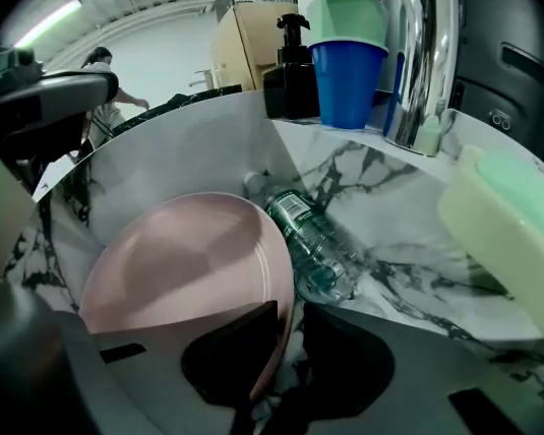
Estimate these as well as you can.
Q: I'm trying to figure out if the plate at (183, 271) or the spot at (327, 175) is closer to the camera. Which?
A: That would be the spot at (327, 175).
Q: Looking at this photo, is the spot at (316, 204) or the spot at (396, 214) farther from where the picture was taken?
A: The spot at (316, 204) is further.
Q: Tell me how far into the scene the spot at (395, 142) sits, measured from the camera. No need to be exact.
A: It's 90 millimetres away.
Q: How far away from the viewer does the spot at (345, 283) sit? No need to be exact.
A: It's about 135 millimetres away.
